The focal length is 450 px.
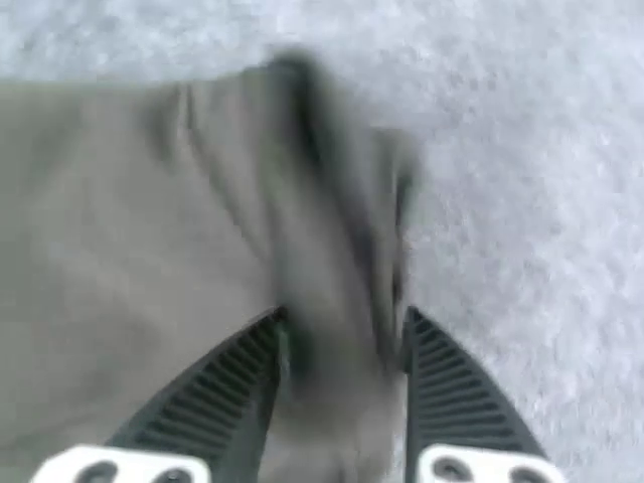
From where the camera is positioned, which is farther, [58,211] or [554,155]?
[554,155]

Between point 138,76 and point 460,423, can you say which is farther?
point 138,76

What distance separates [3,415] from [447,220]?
6.78 inches

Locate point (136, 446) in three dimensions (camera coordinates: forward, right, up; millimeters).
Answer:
(78, -34, -35)

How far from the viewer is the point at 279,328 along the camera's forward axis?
0.394 feet

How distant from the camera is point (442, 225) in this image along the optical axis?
0.642ft

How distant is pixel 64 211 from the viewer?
0.429 feet

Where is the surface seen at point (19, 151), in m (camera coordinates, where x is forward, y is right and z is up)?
(0.124, -0.085, 0.025)

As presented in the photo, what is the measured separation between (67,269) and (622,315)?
26.0cm

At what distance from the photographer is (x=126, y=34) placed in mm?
143

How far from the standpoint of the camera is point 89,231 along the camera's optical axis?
13.4 centimetres

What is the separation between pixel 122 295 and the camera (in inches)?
5.44

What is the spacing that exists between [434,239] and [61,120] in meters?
0.142

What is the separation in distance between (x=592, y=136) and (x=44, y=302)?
23.1 centimetres

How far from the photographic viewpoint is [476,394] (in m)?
0.093

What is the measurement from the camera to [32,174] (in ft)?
0.414

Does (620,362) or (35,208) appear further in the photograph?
(620,362)

